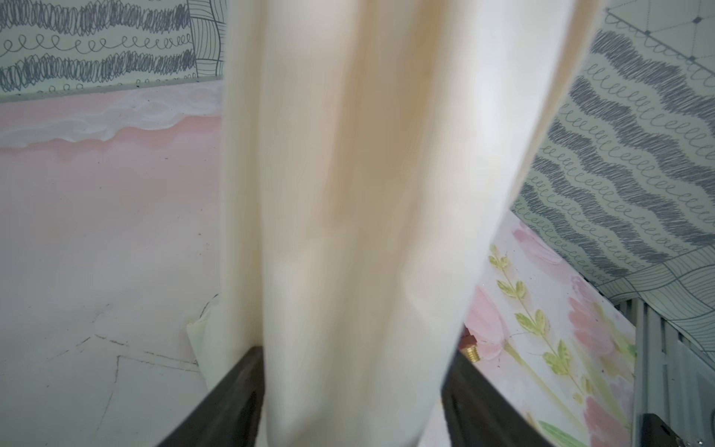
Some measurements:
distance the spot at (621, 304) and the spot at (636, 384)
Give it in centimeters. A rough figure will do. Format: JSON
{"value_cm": 18}
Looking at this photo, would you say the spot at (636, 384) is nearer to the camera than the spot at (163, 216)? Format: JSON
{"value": false}
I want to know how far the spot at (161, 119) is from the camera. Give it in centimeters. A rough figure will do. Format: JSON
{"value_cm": 33}
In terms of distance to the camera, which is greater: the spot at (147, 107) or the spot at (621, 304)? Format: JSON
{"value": "spot at (621, 304)"}
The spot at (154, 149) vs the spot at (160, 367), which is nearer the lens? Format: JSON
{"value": "spot at (160, 367)"}
